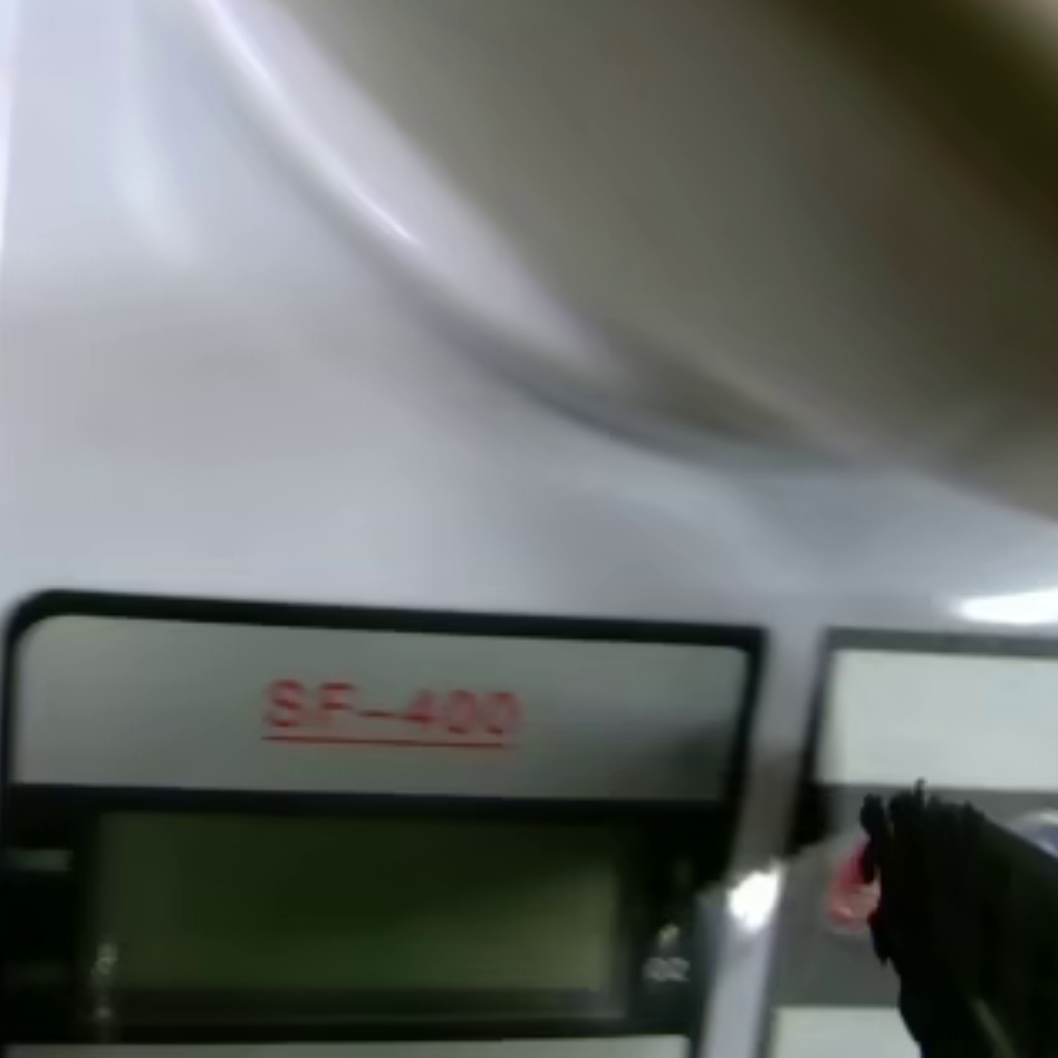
- object length the display: 4.8 centimeters
- range to the display: 9.8 centimeters
- dist the small red button at (862, 882) to the display at (346, 909): 5.0 centimeters
